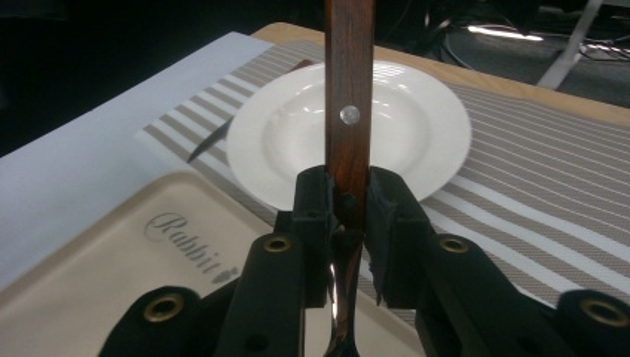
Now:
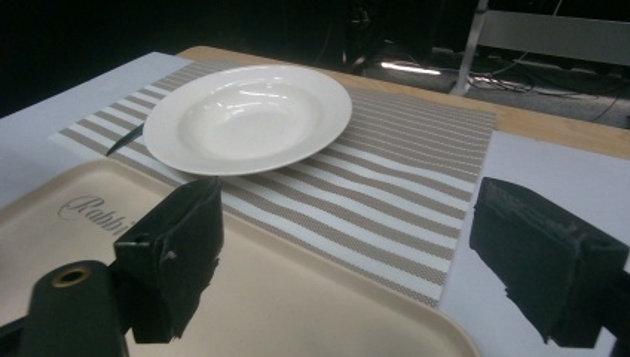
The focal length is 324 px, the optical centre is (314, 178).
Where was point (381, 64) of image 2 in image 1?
[468, 28]
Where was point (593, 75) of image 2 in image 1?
out of view
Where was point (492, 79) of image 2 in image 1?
[613, 48]
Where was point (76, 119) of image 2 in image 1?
[159, 114]
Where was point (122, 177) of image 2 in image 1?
[204, 193]
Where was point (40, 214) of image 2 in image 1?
[128, 230]
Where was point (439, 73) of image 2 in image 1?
[540, 39]
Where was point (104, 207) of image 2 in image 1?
[187, 230]
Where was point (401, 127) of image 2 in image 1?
[529, 151]
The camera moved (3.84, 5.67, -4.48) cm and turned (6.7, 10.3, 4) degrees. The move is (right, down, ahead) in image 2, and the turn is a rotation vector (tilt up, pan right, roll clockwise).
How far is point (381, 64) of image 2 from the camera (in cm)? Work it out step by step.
Match in image 1: (468, 28)
Lens distortion: small
With the camera's turn undone = (468, 28) rotated by (-6.7, -10.3, -4) degrees = (388, 72)
Parallax in y = 72 - 64 = 8 px, too small to triangulate
Depth ~ 195.3 cm
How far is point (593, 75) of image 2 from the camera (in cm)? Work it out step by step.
Match in image 1: out of view, so can't triangulate
Depth ~ 169.5 cm
